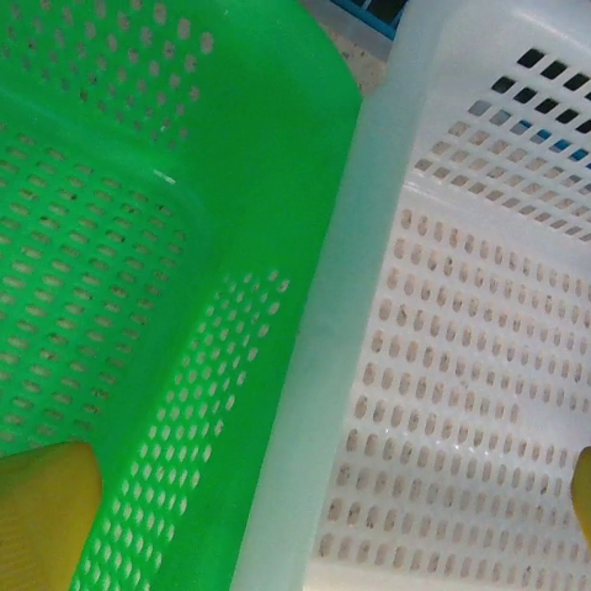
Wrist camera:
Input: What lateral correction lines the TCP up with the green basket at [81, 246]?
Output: For the green basket at [81, 246]: 10.2 centimeters left.
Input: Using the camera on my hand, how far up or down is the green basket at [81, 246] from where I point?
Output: Go 0.3 centimeters up.
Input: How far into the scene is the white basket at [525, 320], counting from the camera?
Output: 25.8 centimeters or so.
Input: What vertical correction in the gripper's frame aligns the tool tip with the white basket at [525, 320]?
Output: The gripper should go 5.7 centimeters down.
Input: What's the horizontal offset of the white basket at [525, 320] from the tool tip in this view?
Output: It's 10.3 centimeters right.
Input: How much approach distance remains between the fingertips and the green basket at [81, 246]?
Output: Something like 11.1 centimeters.
